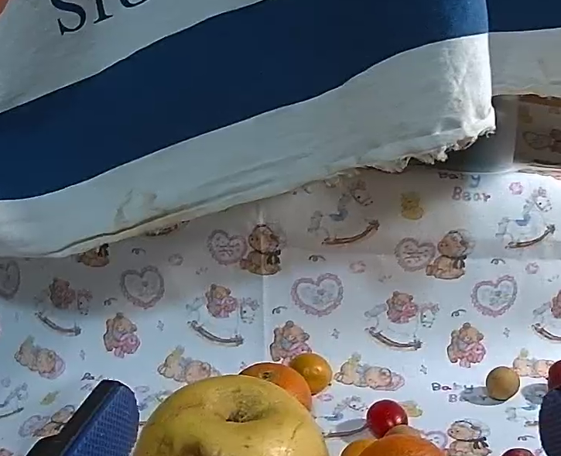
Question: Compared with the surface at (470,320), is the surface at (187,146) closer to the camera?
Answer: yes

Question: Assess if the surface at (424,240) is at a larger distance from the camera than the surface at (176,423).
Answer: yes

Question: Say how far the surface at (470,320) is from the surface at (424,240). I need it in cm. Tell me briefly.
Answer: Around 7.6cm, point to point.

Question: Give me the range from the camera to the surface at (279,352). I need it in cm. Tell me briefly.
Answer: Roughly 34.3cm from the viewpoint.

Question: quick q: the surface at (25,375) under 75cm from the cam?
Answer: yes

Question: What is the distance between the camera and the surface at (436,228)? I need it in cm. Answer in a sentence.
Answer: Its depth is about 31.5cm.

